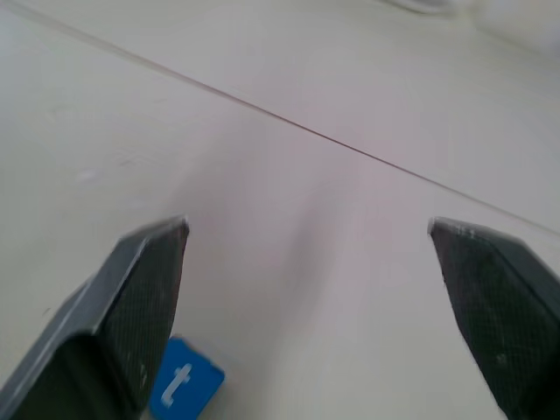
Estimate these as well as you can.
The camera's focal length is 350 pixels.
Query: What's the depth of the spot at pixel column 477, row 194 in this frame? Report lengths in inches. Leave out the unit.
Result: 9.1
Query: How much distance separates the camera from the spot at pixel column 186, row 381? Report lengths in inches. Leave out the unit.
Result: 5.2
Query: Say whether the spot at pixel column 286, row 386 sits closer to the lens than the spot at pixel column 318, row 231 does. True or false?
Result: true
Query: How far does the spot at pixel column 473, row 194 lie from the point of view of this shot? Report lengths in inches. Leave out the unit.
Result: 9.0
